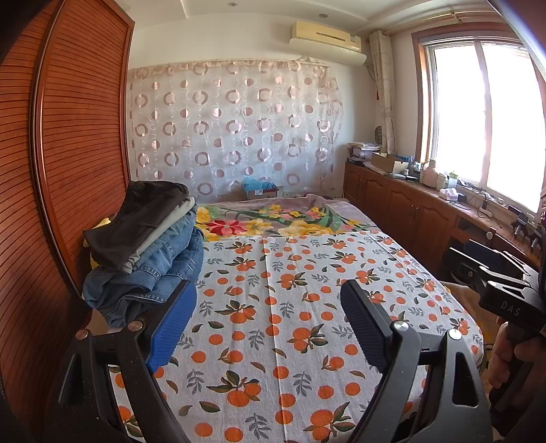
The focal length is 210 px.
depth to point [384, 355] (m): 0.06
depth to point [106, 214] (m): 0.81
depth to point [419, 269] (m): 0.42
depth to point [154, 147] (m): 1.79
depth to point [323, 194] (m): 2.38
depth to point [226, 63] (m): 1.58
